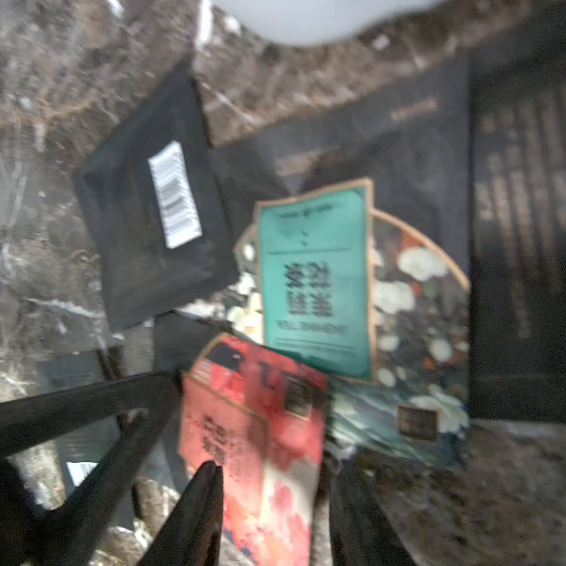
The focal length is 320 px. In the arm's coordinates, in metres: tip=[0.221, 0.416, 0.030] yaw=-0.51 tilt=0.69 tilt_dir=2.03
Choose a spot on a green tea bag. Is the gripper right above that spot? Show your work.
Green tea bag: at (314, 285)
Spot straight below the gripper: (288, 455)
Error right in the image ≈ 0.008 m
Error up in the image ≈ 0.051 m
Image right, in the arm's axes = (cos(yaw), sin(yaw)) = (cos(-0.51), sin(-0.51)) = (0.873, -0.488)
Image up, in the arm's axes = (-sin(yaw), cos(yaw)) = (0.488, 0.873)
Move = error right × image right + error up × image up = 0.008 × (0.873, -0.488) + 0.051 × (0.488, 0.873) = (0.032, 0.041) m
New position = tip + move = (0.221, 0.416) + (0.032, 0.041) = (0.253, 0.457) m
Length of the move = √(0.032² + 0.041²) = 0.052 m
Lined up (within 0.02 m)? 0.052 ≥ 0.02, so no
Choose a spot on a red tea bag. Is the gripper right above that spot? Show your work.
Red tea bag: at (254, 417)
Spot straight below the gripper: (288, 455)
Error right in the image ≈ -0.014 m
Error up in the image ≈ 0.008 m
Image right, in the arm's axes = (cos(yaw), sin(yaw)) = (cos(-0.51), sin(-0.51)) = (0.873, -0.488)
Image up, in the arm's axes = (-sin(yaw), cos(yaw)) = (0.488, 0.873)
Move = error right × image right + error up × image up = -0.014 × (0.873, -0.488) + 0.008 × (0.488, 0.873) = (-0.008, 0.014) m
New position = tip + move = (0.221, 0.416) + (-0.008, 0.014) = (0.213, 0.430) m
Length of the move = √((-0.008)² + 0.014²) = 0.016 m
Lined up (within 0.02 m)? 0.016 < 0.02, so yes
